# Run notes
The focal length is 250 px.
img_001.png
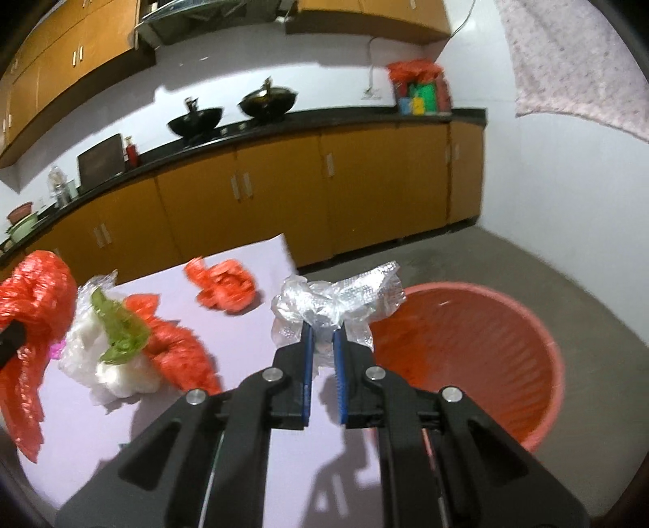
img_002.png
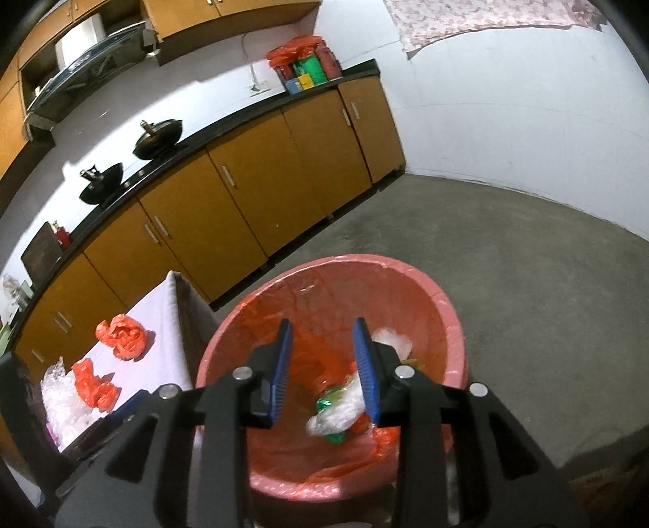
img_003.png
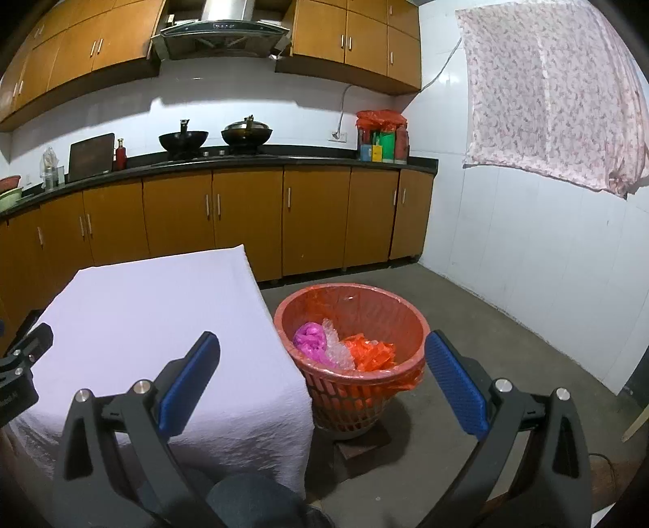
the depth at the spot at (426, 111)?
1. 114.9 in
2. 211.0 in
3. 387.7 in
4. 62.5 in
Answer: 4. 62.5 in
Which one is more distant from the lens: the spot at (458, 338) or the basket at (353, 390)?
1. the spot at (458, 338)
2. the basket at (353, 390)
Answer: 1. the spot at (458, 338)
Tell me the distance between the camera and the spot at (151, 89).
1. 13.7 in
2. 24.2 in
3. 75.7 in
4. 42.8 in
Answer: 4. 42.8 in
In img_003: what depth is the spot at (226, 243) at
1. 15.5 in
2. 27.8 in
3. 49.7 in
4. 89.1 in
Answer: 3. 49.7 in
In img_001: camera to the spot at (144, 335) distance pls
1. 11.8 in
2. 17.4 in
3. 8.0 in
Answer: 3. 8.0 in
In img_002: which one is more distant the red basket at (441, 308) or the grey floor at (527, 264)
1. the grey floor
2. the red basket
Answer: 1. the grey floor
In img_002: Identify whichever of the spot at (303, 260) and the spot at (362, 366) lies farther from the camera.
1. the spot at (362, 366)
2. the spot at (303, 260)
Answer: 2. the spot at (303, 260)
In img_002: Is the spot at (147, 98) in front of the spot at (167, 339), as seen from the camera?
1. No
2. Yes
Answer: 1. No
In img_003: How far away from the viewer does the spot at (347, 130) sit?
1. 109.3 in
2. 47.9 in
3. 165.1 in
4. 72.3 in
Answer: 4. 72.3 in
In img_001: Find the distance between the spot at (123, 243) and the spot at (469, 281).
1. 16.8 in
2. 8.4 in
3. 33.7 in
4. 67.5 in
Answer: 4. 67.5 in
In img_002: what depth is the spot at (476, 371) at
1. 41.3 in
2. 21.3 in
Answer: 2. 21.3 in
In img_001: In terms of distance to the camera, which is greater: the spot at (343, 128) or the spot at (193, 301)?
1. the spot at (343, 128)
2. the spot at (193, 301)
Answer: 1. the spot at (343, 128)
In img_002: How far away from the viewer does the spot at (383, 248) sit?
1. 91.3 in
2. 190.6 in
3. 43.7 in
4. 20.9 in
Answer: 3. 43.7 in
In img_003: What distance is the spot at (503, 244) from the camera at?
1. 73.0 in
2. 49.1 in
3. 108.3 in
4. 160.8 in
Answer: 2. 49.1 in
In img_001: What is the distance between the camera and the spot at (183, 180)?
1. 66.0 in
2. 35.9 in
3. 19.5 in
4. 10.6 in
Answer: 2. 35.9 in
